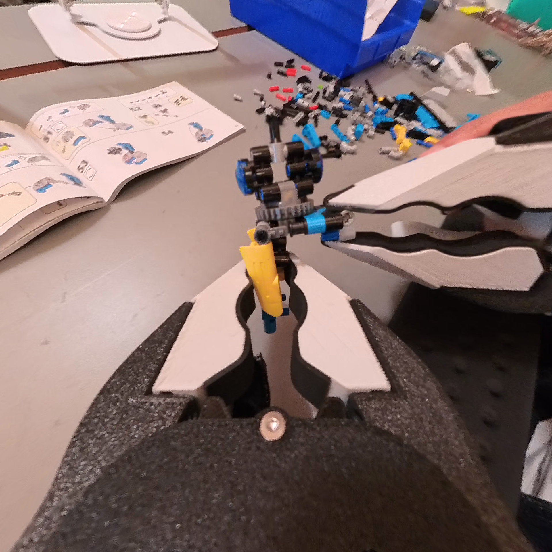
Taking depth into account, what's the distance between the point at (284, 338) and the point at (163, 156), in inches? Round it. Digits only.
8
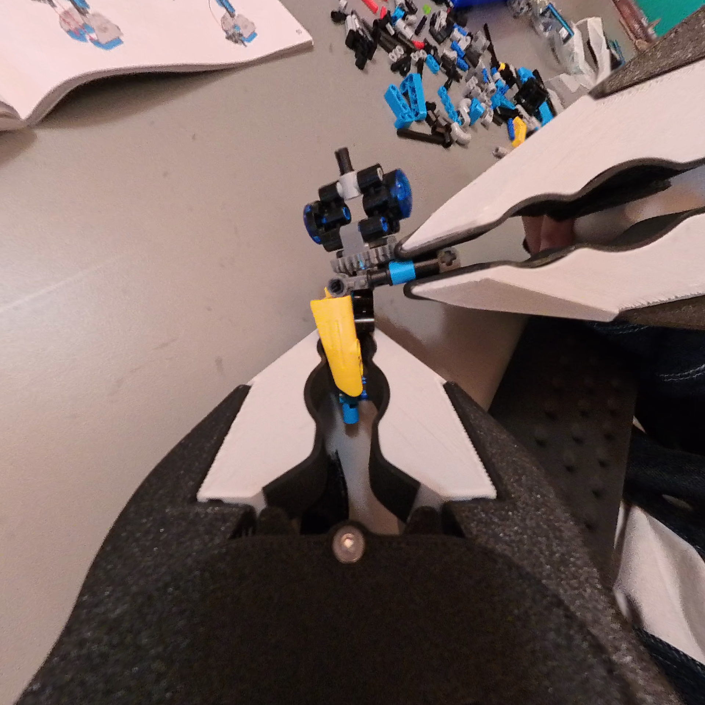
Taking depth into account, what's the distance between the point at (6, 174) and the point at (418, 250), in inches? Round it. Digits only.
6
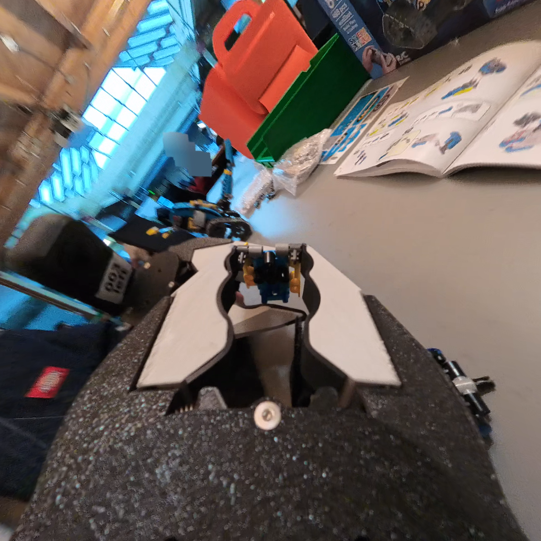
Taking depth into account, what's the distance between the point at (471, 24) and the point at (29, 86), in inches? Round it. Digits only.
220
